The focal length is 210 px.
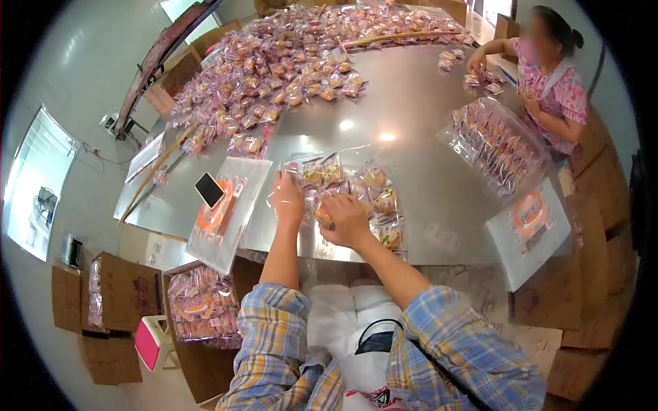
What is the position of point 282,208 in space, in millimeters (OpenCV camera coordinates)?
(-99, 10, 484)

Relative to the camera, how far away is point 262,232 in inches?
24.90

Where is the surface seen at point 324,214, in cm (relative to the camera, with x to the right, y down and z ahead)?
(-0.1, 2.7, 51.6)

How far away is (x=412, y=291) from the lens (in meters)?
0.335

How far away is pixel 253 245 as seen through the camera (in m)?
0.611

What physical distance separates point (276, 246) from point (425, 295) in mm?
304

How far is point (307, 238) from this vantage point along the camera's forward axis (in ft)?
1.980

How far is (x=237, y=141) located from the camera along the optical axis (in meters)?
0.755

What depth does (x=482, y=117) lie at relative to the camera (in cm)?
55.7

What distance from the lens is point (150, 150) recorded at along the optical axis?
3.378ft

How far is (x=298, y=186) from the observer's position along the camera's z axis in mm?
519

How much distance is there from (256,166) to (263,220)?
0.213m

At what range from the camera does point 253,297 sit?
30.7 centimetres

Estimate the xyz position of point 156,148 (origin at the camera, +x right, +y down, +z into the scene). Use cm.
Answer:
(-111.2, -36.6, 103.0)

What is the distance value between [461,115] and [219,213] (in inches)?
35.88
